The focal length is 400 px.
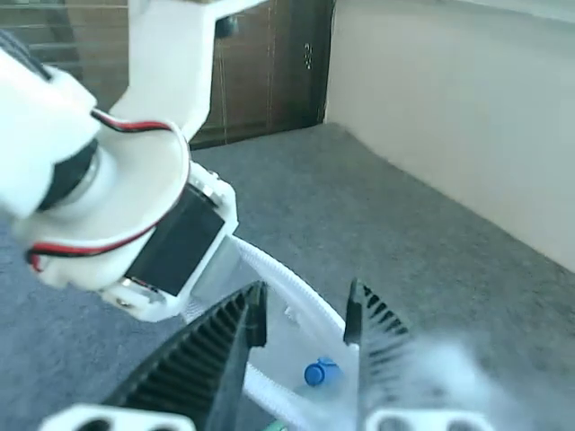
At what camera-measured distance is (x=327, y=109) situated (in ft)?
2.485

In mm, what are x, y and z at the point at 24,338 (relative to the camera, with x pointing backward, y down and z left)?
(-353, 107, 239)

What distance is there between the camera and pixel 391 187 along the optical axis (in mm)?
593

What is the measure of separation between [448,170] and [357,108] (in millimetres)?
201

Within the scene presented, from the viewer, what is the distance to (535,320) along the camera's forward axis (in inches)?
15.78

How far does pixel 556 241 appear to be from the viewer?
470 mm

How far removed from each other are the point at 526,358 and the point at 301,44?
1.887 feet

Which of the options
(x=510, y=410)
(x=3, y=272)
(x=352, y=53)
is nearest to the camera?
(x=510, y=410)

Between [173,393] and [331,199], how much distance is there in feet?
1.587

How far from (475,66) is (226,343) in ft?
1.616

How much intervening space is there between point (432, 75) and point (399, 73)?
0.059 meters

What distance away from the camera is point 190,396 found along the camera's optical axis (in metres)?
0.083

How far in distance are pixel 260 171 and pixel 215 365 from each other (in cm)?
53.2

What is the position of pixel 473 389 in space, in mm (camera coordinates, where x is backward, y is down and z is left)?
(-337, 144, -144)

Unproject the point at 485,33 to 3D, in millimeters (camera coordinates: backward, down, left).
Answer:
(-461, -207, -212)

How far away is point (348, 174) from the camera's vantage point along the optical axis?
2.026 feet

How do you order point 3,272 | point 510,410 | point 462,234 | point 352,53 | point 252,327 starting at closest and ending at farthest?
point 252,327 → point 510,410 → point 3,272 → point 462,234 → point 352,53

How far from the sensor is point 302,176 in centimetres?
60.6

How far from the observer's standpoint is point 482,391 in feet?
1.100

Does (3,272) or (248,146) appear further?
(248,146)

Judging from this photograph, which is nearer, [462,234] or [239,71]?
[462,234]

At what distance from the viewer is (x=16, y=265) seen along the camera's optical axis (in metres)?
0.425
